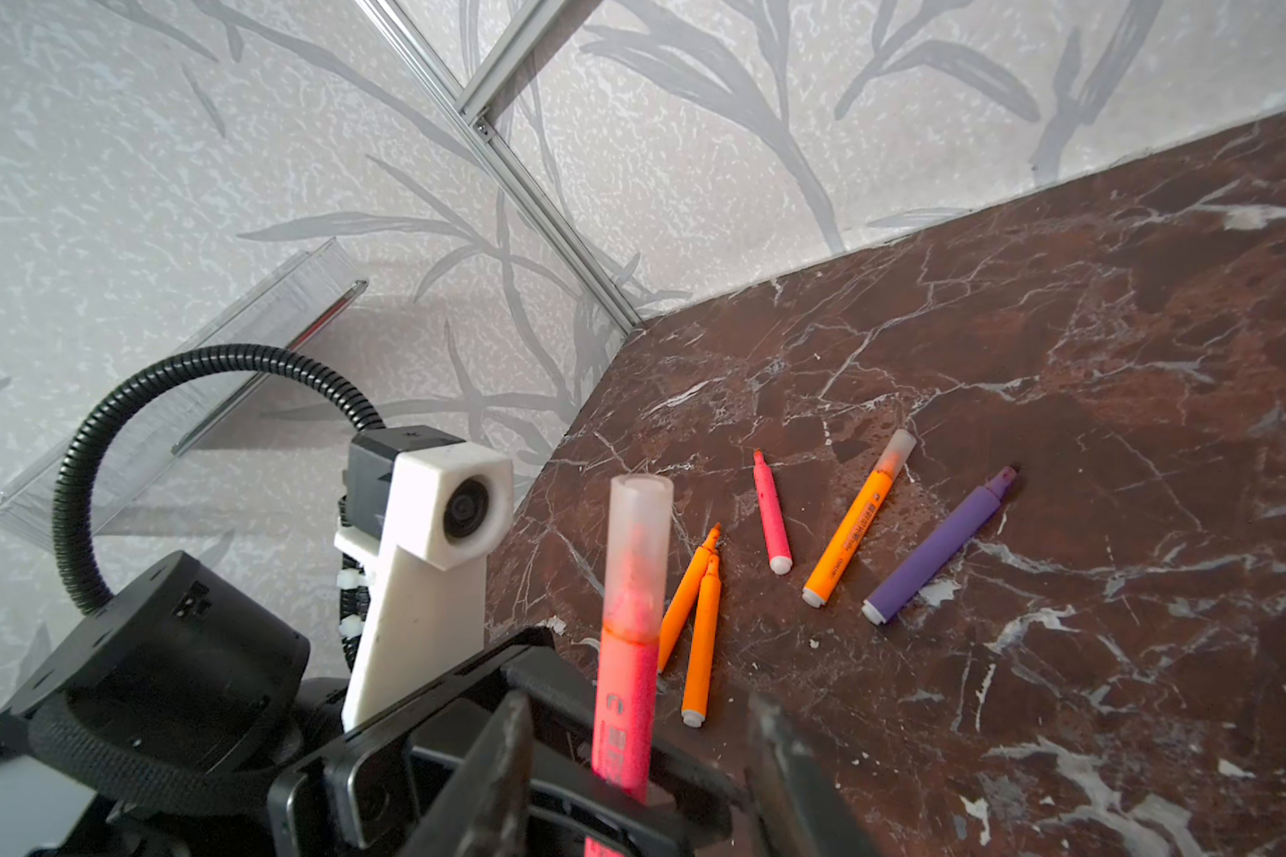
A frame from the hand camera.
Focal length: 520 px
Q: width check, the pale pinkish pen cap near 637,549 vs 2.6 cm: is it wider
Return JSON.
A: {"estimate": false}
Q: Tell me the distance from the viewpoint to the purple pen near 963,524. Answer in cm. Return JSON.
A: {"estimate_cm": 30.0}
Q: How far is the purple pen near 963,524 to the orange pen near 841,549 in cm? Return JSON.
A: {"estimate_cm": 7.2}
